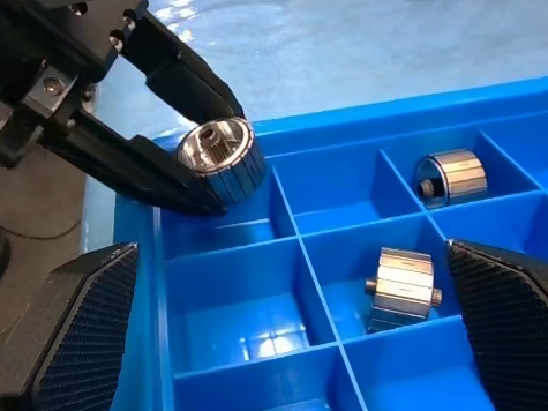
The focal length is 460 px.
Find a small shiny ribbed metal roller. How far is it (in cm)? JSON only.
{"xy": [219, 151], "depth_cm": 19.0}
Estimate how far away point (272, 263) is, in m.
0.204
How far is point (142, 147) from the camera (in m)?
0.177
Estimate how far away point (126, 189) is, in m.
0.178
